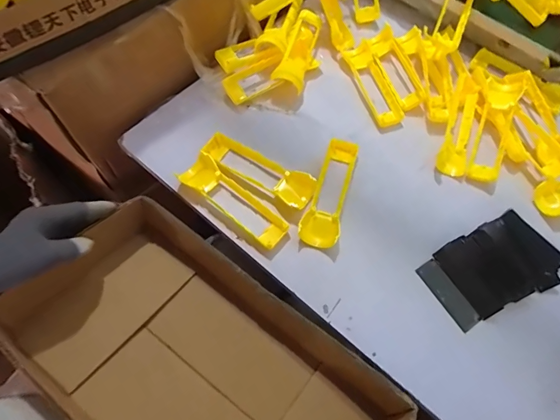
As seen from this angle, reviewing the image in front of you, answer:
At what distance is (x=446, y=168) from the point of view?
0.543m

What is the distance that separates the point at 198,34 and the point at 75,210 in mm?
316

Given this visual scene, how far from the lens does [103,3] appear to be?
46.4cm

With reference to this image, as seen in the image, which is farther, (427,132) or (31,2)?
(427,132)

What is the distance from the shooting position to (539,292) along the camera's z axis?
47.7cm

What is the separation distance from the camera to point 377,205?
20.62 inches

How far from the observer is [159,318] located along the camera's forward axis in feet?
1.615

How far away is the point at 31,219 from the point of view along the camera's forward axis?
1.336 ft

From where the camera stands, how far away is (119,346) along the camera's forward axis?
46.6 centimetres

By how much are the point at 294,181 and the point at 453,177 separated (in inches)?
9.30

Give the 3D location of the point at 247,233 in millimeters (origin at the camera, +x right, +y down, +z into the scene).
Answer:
(-40, 29, 489)

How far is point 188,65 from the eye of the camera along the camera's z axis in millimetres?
587

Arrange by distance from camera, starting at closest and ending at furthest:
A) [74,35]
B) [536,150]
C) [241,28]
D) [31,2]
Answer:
[31,2], [74,35], [536,150], [241,28]

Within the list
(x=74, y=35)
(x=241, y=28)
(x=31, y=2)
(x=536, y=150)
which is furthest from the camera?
(x=241, y=28)

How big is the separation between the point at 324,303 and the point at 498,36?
527 millimetres

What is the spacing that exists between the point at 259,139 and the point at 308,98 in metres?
0.104

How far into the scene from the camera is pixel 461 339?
0.458 meters

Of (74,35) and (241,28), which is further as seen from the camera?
(241,28)

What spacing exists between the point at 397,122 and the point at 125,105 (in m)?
0.400

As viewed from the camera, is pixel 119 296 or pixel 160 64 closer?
pixel 119 296

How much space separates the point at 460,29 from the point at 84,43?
544 mm

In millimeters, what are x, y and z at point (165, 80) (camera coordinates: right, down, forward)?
(-168, -191, 572)

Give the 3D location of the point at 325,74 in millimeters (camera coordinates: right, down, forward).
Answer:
(77, -224, 625)
